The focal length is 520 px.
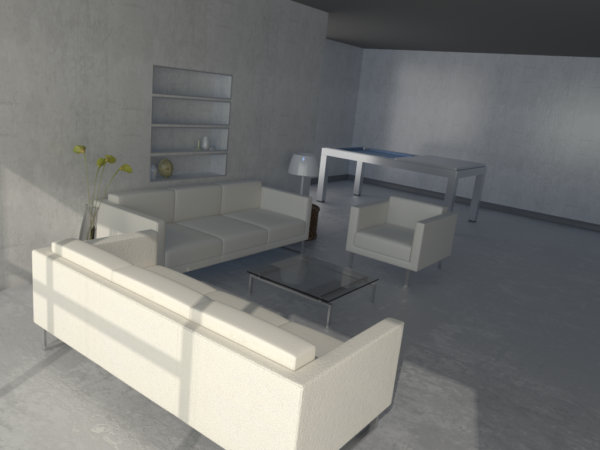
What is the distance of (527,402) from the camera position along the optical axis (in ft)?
9.70

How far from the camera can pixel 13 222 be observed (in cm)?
369

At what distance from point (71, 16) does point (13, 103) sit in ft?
2.47

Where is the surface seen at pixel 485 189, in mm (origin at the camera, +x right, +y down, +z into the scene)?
(3124, -597, 8752)

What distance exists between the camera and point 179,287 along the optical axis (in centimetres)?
237

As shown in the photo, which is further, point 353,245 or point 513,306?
point 353,245

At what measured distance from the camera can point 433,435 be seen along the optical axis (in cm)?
258

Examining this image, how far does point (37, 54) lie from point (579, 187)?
7461 millimetres

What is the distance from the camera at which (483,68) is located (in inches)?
335

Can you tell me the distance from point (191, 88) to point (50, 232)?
1.90 meters

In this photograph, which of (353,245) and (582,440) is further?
(353,245)

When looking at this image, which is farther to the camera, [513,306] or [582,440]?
[513,306]

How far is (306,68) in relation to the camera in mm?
5920

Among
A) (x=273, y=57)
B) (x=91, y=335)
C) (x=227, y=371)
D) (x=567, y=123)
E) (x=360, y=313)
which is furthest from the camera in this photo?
(x=567, y=123)

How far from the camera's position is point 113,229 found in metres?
3.99

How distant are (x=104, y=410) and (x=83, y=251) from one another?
81 cm

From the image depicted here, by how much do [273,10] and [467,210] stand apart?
478 cm

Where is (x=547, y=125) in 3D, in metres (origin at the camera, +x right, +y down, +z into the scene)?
(3.83, -1.55, 8.04)

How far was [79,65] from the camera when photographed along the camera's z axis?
3.81 meters

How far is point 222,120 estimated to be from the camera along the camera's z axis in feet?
17.0

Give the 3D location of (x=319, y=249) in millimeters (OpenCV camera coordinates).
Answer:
(201, 257, 5482)

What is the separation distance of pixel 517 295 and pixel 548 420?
2.06 m

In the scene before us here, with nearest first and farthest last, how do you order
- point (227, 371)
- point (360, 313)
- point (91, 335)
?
point (227, 371) → point (91, 335) → point (360, 313)
